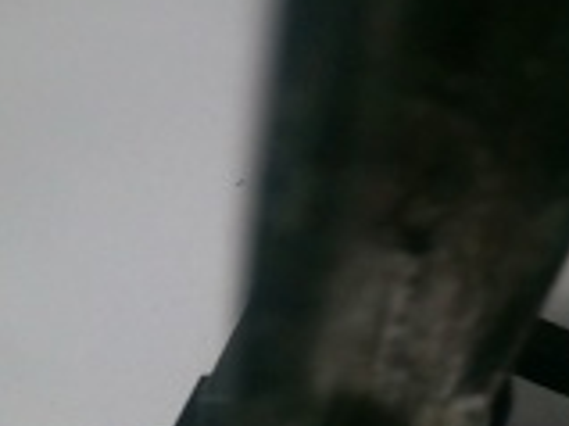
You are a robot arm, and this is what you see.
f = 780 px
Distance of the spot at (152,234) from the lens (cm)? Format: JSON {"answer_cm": 21.8}
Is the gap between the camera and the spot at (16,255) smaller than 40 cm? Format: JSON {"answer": true}
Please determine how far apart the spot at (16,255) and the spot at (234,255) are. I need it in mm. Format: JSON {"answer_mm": 70}
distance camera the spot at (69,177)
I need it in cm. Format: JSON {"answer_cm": 25.3}
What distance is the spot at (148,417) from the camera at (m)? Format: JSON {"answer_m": 0.171}
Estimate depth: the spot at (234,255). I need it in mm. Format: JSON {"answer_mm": 200}
